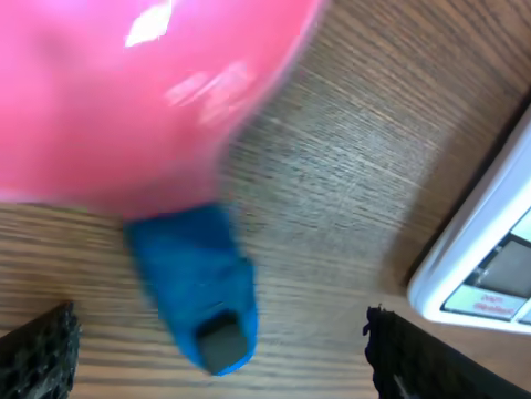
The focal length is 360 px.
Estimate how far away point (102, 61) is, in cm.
7.3
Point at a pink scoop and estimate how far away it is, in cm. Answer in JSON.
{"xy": [75, 89], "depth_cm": 7.4}
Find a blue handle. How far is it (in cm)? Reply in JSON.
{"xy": [197, 293], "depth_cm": 9.5}
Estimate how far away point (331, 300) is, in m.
0.137
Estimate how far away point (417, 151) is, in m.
0.120
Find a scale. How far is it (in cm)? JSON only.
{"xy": [528, 255], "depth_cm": 13.9}
